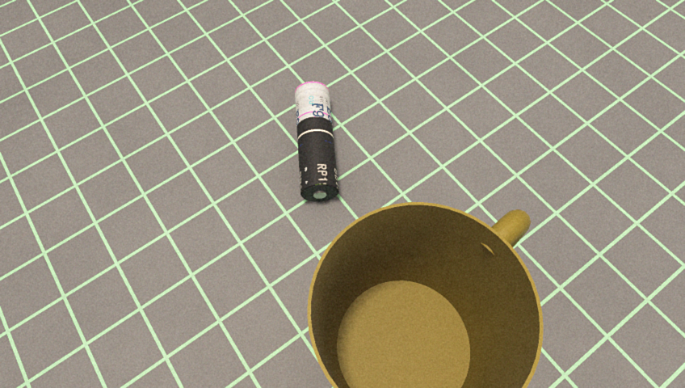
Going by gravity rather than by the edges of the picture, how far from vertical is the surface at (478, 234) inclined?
around 1 deg
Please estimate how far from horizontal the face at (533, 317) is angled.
around 90 deg
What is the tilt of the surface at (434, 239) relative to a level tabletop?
around 87 deg
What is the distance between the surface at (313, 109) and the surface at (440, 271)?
around 116 millimetres
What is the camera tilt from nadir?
around 27 deg
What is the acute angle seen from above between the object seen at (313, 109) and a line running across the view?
around 85 deg
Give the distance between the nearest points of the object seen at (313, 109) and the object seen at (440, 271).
around 51 millimetres
